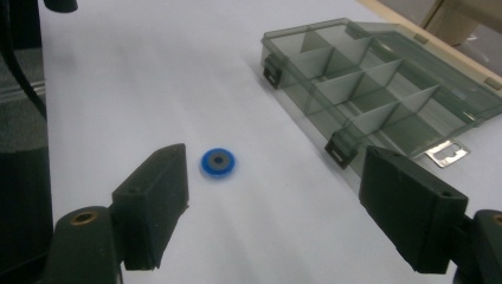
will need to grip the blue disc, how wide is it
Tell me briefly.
About 28 millimetres.
